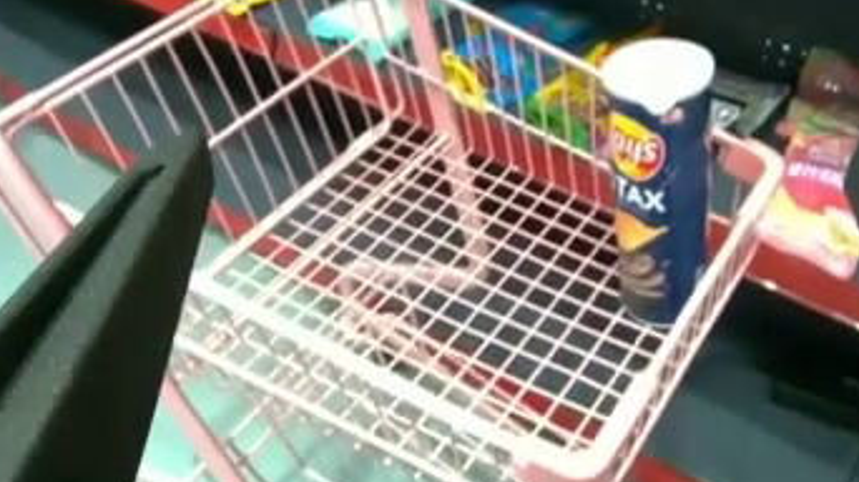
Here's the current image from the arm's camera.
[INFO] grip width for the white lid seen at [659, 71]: 0.067m
